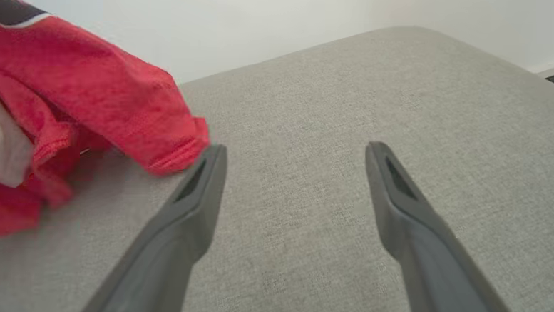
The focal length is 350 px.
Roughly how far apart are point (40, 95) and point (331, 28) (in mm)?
531

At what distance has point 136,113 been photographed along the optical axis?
0.27 m

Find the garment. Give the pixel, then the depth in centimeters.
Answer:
(31, 68), 23.4 centimeters

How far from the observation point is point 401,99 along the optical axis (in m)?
0.33

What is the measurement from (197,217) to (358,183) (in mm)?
184

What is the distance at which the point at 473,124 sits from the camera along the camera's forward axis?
0.915 ft

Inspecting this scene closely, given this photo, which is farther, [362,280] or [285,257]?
[285,257]

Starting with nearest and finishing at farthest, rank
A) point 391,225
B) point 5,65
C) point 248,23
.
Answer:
point 391,225, point 5,65, point 248,23

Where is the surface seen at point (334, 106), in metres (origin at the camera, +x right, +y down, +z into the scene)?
(0.058, -0.050, 0.340)

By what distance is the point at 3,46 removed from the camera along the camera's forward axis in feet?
0.74

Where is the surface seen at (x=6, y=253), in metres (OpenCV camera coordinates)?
(-0.202, 0.073, 0.278)

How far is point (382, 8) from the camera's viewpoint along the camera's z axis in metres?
0.65

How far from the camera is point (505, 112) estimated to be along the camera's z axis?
0.28m

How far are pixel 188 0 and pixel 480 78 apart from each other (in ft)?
1.59

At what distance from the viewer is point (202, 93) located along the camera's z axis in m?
0.44

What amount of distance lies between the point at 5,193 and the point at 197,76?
17.55 inches

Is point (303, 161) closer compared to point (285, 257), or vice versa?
point (285, 257)

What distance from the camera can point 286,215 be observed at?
9.69 inches
